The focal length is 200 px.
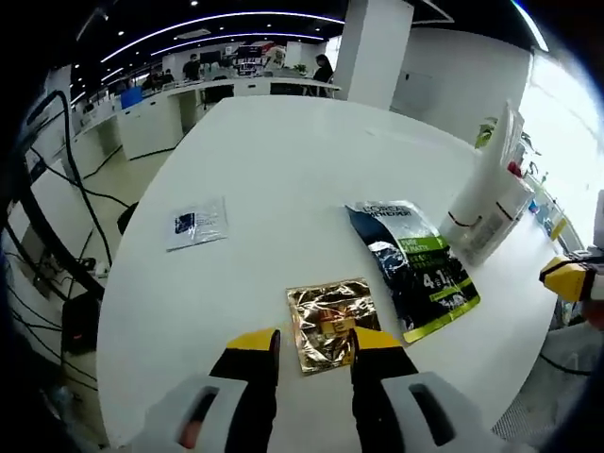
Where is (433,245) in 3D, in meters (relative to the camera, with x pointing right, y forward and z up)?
(0.135, 0.189, -0.008)

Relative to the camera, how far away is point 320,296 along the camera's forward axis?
0.14 metres

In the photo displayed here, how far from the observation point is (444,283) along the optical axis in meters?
0.16

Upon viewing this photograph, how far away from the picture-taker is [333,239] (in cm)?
18.5

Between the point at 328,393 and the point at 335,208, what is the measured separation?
6.95 inches

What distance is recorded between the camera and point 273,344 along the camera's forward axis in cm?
8.3

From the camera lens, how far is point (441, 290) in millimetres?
153

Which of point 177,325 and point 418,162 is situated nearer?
point 177,325

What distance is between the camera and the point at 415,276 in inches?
6.29

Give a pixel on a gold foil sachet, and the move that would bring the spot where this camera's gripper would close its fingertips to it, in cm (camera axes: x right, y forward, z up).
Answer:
(330, 323), offset (1.6, 0.5, -0.8)

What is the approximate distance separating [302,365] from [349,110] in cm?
79.9

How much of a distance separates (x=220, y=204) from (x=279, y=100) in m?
0.68

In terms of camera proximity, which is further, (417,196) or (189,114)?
(189,114)

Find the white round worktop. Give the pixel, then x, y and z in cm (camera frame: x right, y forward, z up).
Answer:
(283, 170), at (-3.7, 25.6, 9.2)

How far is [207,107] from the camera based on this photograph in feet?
7.55

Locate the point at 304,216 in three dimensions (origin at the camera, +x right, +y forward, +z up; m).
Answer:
(-0.007, 0.200, 0.022)

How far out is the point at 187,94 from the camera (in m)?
1.74

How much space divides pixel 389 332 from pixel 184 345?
0.15 meters

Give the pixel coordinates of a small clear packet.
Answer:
(198, 223)

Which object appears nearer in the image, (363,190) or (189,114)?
(363,190)
